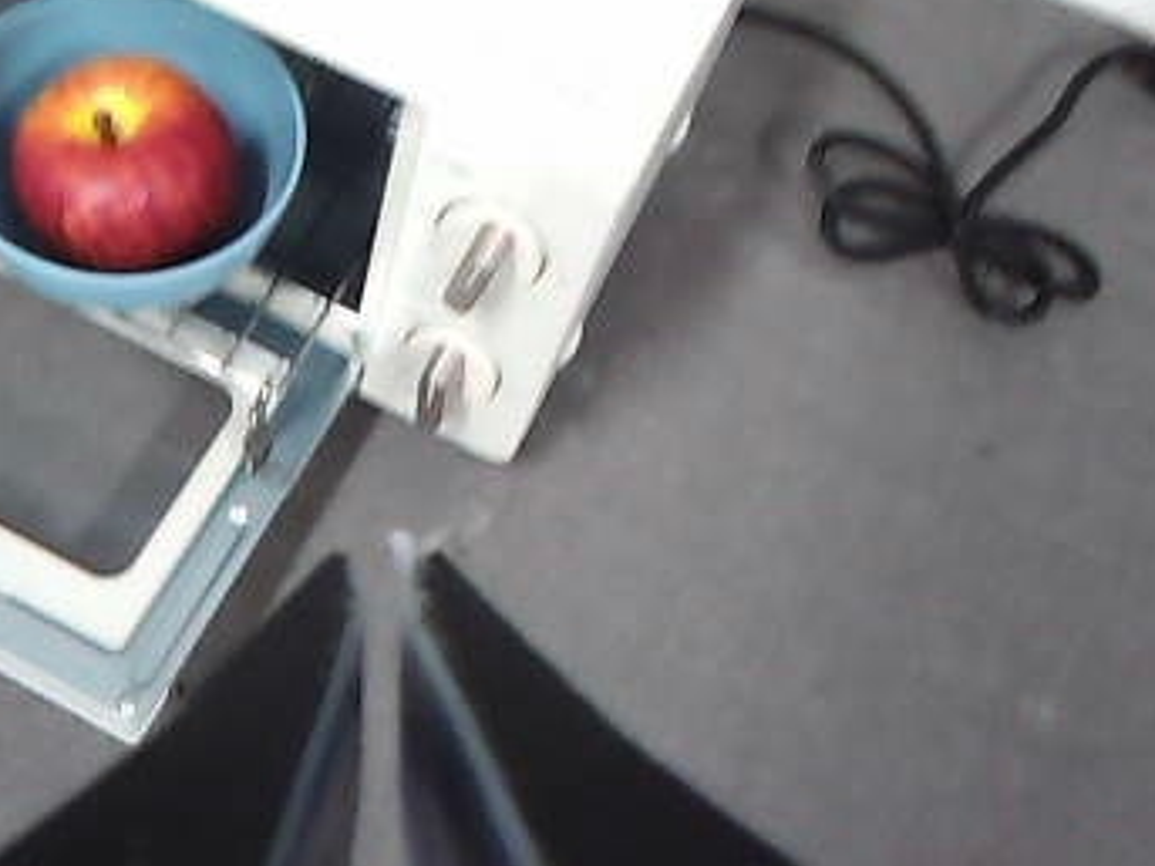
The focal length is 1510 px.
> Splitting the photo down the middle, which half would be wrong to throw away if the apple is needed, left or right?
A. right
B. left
B. left
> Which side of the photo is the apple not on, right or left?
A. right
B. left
A. right
